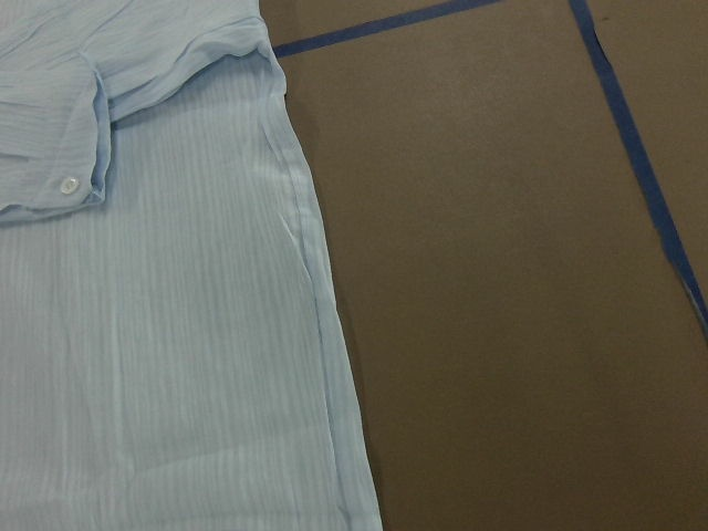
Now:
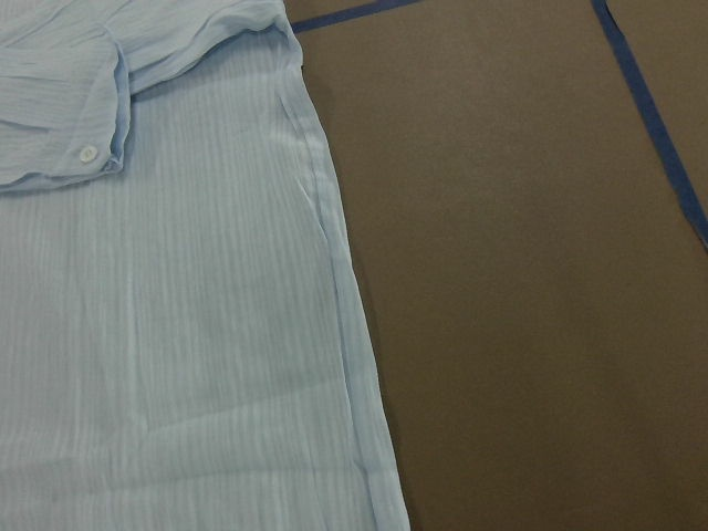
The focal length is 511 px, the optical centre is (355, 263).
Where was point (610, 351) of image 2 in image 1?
[590, 397]
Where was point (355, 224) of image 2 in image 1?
[339, 262]
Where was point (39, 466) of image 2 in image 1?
[28, 507]
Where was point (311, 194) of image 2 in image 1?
[295, 231]
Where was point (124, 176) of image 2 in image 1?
[106, 208]
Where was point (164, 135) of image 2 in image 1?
[146, 165]
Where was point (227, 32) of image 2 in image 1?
[208, 59]
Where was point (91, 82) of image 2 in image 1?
[71, 108]
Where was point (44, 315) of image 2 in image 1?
[30, 353]
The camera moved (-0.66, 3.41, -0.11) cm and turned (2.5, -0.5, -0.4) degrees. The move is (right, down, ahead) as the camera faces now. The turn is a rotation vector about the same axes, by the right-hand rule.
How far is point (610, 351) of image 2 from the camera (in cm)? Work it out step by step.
In image 1: (590, 397)
Lens distortion: small
With the camera's turn undone = (590, 397) rotated by (-2.5, 0.5, 0.4) degrees = (597, 423)
Disparity in y = 423 − 351 = 72 px
Pixels from centre = 423 − 263 = 160 px
Depth = (focal length × move down − pixels from centre × move ahead) / disparity = (511 × 3.41 − 160 × (-0.11)) / 72 = (1742.51 − (-17.6)) / 72 = 1760.11 / 72 = 24.4 cm
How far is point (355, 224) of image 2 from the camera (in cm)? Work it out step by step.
In image 1: (339, 262)
Lens distortion: small
With the camera's turn undone = (339, 262) rotated by (-2.5, 0.5, 0.4) degrees = (343, 284)
Disparity in y = 284 − 224 = 60 px
Pixels from centre = 284 − 263 = 21 px
Depth = (focal length × move down − pixels from centre × move ahead) / disparity = (511 × 3.41 − 21 × (-0.11)) / 60 = (1742.51 − (-2.31)) / 60 = 1744.82 / 60 = 29.1 cm
